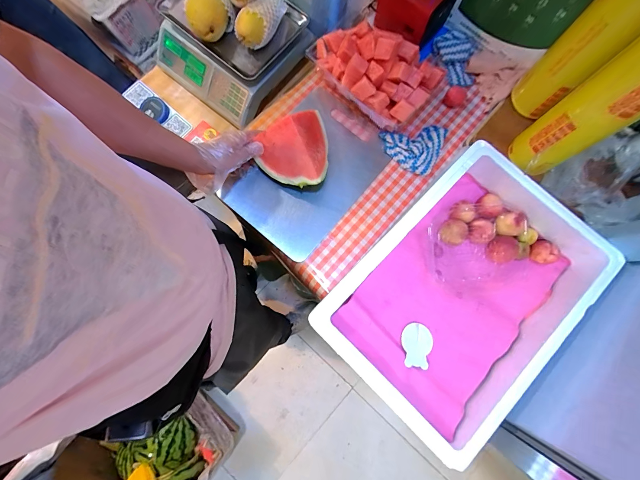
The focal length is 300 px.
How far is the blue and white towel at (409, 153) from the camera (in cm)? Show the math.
Opposite edges: (378, 134), (447, 133)
Actual size: about 14.3 cm
Apparent size = sqrt((447 - 378)^2 + (134 - 133)^2) = 69 px
Distance from the camera = focal length * actual size / apparent size = 300 * 14.3 / 69 = 62.2 cm
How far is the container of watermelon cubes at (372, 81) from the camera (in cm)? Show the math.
Opposite edges: (325, 34), (415, 113)
Actual size: about 24.2 cm
Apparent size = sqrt((415 - 325)^2 + (113 - 34)^2) = 120 px
Distance from the camera = focal length * actual size / apparent size = 300 * 24.2 / 120 = 60.5 cm
